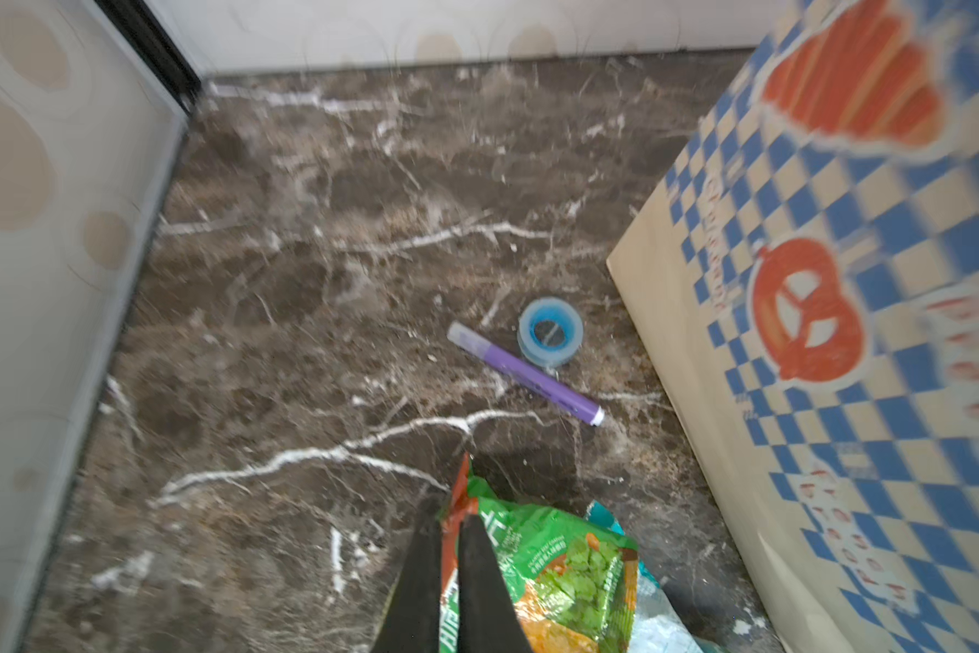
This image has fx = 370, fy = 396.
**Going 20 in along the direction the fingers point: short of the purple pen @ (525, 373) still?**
No.

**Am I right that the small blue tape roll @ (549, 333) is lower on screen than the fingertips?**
No.

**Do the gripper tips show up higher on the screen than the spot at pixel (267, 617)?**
Yes.

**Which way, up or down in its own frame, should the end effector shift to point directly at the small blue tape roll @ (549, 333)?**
Down.

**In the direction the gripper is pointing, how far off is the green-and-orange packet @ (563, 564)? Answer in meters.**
0.065 m.

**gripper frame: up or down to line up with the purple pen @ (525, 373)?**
Down.

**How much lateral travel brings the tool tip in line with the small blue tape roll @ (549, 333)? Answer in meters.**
Right by 0.083 m.

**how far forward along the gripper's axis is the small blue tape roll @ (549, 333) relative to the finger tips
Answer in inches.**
8.2 in.

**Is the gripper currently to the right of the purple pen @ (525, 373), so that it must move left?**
No.

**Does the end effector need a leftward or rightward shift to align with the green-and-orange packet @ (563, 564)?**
Right.

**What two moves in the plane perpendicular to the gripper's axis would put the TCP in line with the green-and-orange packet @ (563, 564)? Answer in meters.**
Right by 0.064 m; down by 0.115 m.

